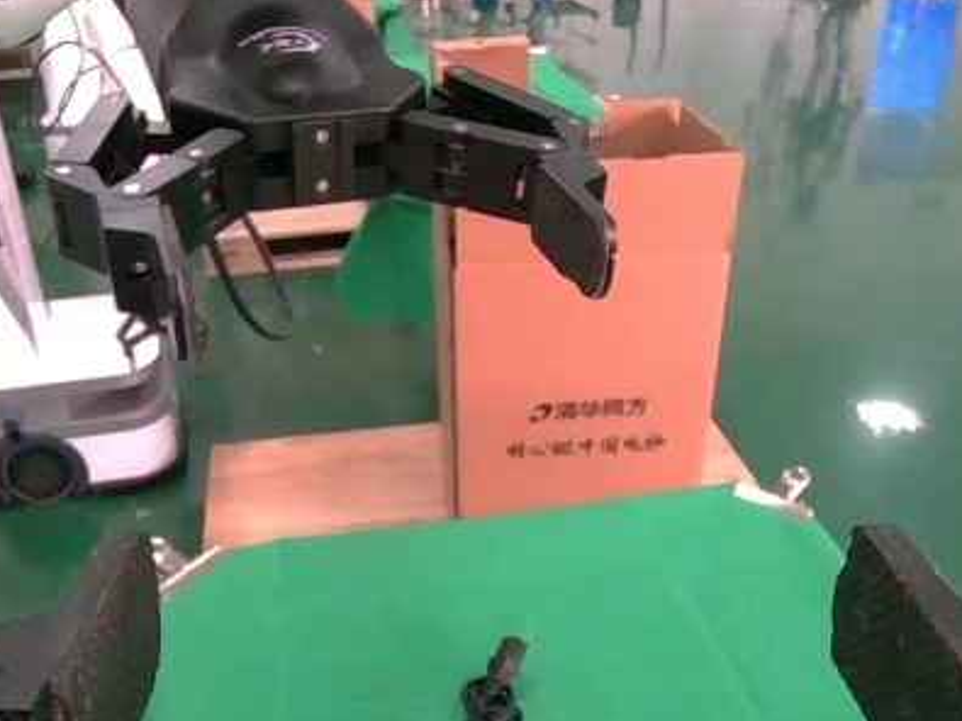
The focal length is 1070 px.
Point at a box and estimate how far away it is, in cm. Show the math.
Location: (575, 373)
Endpoints: (449, 308), (722, 308)
Apparent size = 722 - 449 = 273 px
Real size ~ 41.2 cm
Depth = focal length * real size / apparent size = 1070 * 41.2 / 273 = 161.5 cm
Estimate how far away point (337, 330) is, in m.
2.951
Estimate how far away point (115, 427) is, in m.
2.270
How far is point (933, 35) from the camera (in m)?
4.794
